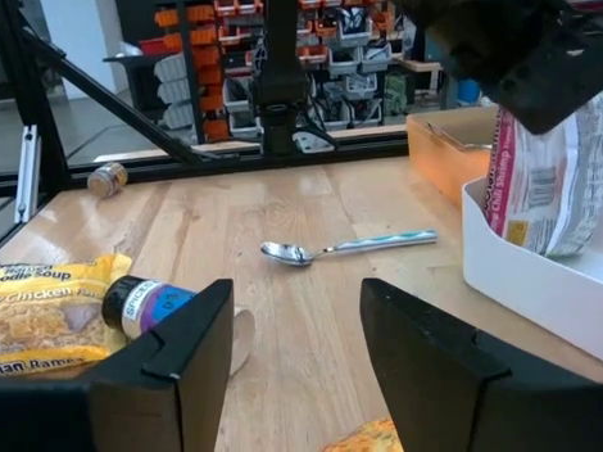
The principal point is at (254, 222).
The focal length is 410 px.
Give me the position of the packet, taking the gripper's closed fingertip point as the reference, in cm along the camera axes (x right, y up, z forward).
(20.7, 5.6, 19.3)
